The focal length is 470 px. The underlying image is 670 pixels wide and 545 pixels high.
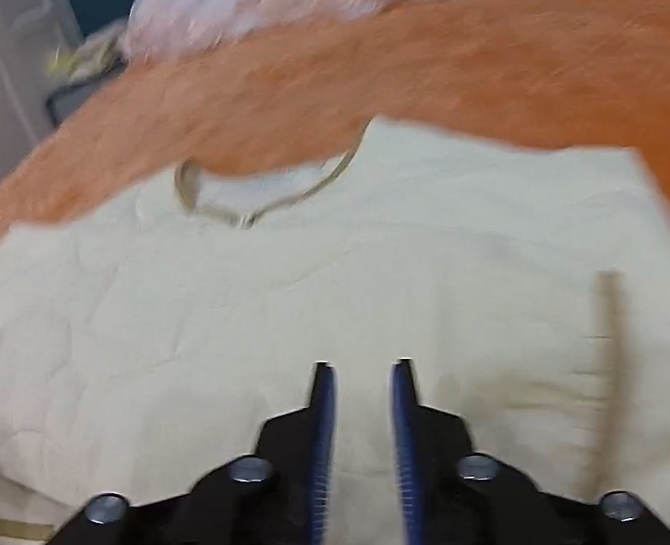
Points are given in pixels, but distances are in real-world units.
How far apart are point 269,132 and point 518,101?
264mm

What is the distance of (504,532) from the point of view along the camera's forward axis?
60mm

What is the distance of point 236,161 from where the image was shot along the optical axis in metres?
0.460

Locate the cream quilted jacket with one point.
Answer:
[362, 282]

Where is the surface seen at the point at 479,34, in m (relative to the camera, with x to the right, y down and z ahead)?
(0.213, -0.356, 0.624)

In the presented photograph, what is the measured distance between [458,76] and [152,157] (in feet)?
1.235

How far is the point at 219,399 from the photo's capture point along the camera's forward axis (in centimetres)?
18.2

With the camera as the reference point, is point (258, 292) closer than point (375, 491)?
No

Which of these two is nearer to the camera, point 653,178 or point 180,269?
point 180,269

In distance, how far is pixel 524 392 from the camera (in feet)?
0.502

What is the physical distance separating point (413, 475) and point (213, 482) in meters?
0.035

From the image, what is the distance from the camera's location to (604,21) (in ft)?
2.006

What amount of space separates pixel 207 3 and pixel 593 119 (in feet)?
3.214

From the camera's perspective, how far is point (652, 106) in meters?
0.368

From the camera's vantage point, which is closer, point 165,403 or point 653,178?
point 165,403

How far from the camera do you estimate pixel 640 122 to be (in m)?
0.350

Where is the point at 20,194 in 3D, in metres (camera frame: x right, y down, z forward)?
(-0.480, -0.114, 0.600)

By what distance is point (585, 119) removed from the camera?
1.223 ft
